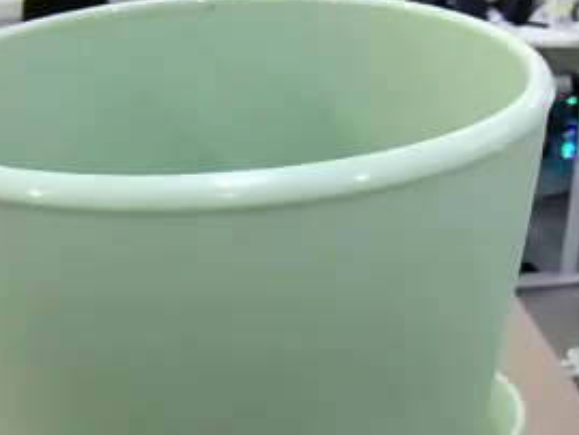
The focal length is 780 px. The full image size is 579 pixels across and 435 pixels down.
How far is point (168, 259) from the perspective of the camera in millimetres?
61

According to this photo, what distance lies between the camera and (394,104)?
0.118m

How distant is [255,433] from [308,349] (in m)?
0.011

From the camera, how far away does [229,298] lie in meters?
0.063

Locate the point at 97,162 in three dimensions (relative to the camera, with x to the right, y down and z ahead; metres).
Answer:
(-0.031, -0.009, 0.123)

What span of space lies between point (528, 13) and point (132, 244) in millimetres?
698

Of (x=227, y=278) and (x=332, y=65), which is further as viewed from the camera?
(x=332, y=65)

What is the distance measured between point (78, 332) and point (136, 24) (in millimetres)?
69

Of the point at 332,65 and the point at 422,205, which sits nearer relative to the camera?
the point at 422,205

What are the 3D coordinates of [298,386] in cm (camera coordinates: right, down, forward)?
(0.1, 1.5, 7.0)

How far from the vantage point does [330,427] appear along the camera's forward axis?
0.242 feet

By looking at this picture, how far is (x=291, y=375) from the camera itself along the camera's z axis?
0.069 metres

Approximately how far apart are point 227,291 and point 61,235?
1.4 cm

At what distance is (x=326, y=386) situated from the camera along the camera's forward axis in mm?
71

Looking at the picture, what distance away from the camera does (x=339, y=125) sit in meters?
0.125

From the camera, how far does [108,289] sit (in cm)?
6.3

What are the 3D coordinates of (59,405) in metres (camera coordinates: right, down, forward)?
(-0.022, 0.018, 0.072)

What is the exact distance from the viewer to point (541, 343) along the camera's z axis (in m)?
0.701

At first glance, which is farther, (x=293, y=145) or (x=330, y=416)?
(x=293, y=145)
